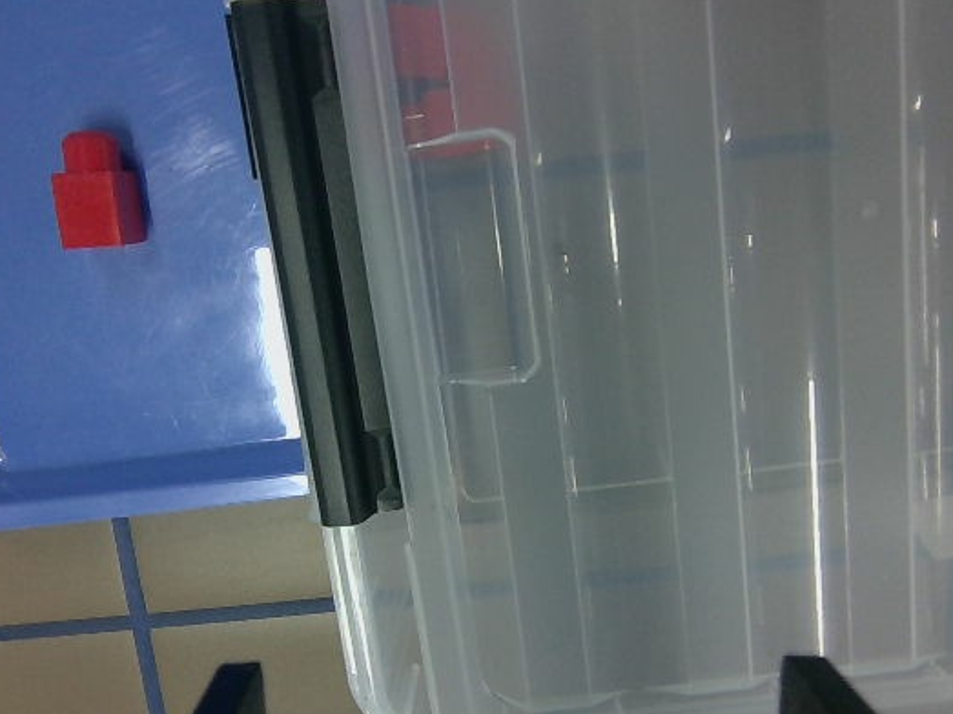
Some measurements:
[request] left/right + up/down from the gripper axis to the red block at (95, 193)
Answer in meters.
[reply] left by 0.188, up by 0.117
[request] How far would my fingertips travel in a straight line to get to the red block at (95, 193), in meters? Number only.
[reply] 0.346
